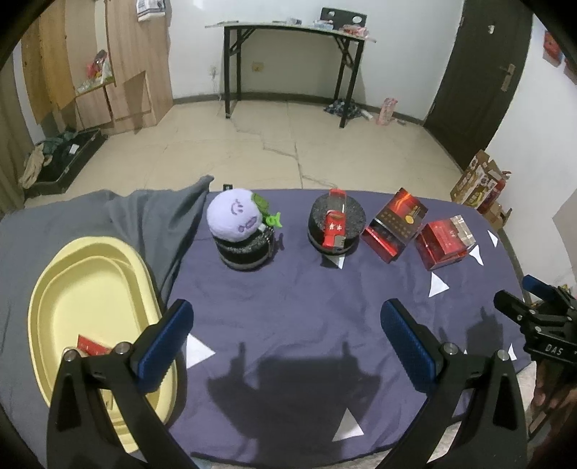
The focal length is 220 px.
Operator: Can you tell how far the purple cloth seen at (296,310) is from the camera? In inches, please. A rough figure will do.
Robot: 10 in
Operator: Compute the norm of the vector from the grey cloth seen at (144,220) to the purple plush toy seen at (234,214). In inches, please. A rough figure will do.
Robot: 8 in
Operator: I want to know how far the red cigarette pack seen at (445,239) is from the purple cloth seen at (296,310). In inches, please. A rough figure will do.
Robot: 10 in
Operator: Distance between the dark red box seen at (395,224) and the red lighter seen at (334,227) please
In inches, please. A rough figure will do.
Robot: 4 in
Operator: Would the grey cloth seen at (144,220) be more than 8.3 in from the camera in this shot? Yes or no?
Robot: yes
